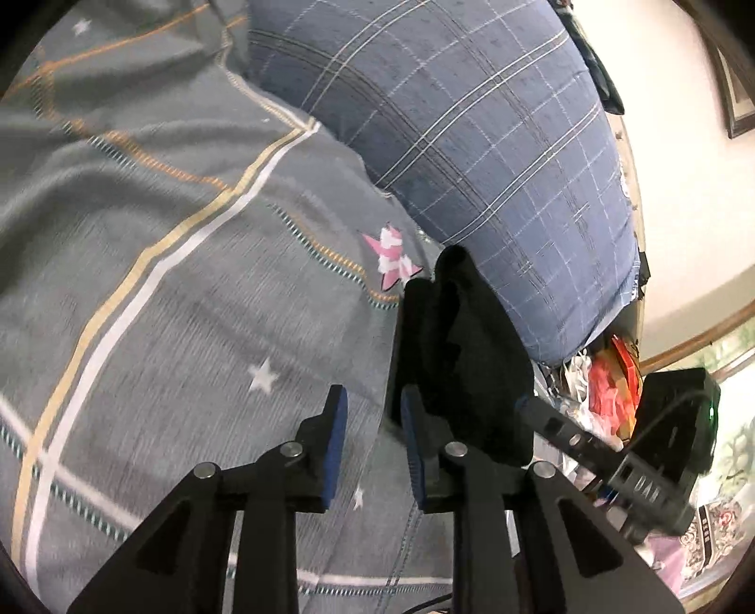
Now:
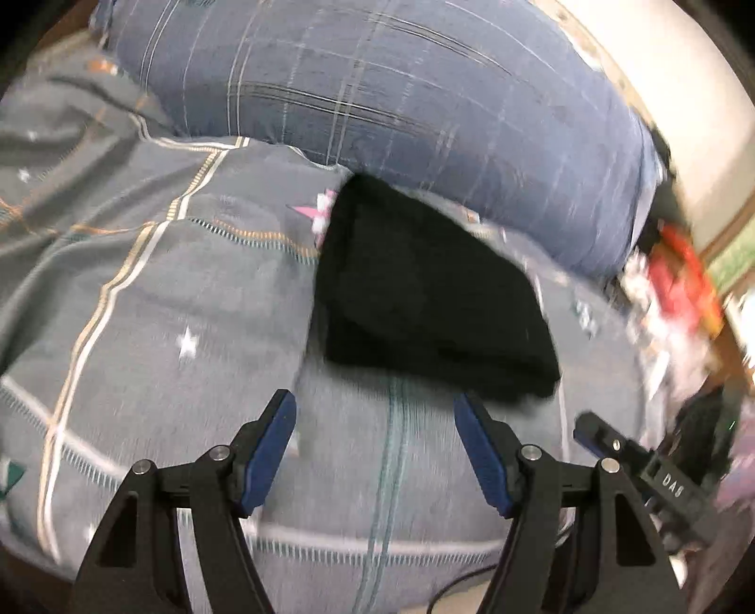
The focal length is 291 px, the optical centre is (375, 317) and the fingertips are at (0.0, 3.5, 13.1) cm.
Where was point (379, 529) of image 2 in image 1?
[396, 569]
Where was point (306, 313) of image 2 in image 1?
[382, 371]
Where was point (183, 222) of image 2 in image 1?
[264, 206]
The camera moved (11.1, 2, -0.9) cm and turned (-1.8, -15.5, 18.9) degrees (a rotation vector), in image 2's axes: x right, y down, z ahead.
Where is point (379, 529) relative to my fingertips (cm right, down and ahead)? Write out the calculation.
Match in image 1: (396, 569)
Lens distortion: too large to triangulate
Depth ~ 15.1 cm
Right of the camera ~ 0.2 cm
Down from the camera ~ 13.6 cm
From the fingertips = (right, down, depth) - fingertips = (0.2, 13.6, 15.1) - (0.0, 3.5, 13.1) = (0.2, 10.1, 2.0) cm
Between the fingers? no
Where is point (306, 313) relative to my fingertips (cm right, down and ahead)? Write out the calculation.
Match in image 1: (382, 371)
Lens distortion: small
Corrected for the turn = (382, 371) rotated by (1.8, 15.5, -18.9) degrees = (478, 346)
Shift in x = 478 - 306 = 172 px
Pixels from centre = 478 - 375 = 103 px
Depth = (focal length * move right - pixels from centre * move ahead) / shift = (291 * 11.1 - 103 * (-0.9)) / 172 = (3230.1 - (-92.7)) / 172 = 3322.8 / 172 = 19.3 cm
Right of the camera = (x - centre x) * depth / focal length = (306 - 375) * 19.3 / 291 = -4.6 cm
Down from the camera = (y - centre y) * depth / focal length = (313 - 317) * 19.3 / 291 = -0.3 cm
From the fingertips = (right, down, depth) - fingertips = (-4.6, -0.3, 19.3) - (0.0, 3.5, 13.1) = (-4.6, -3.8, 6.2) cm
Between the fingers? no
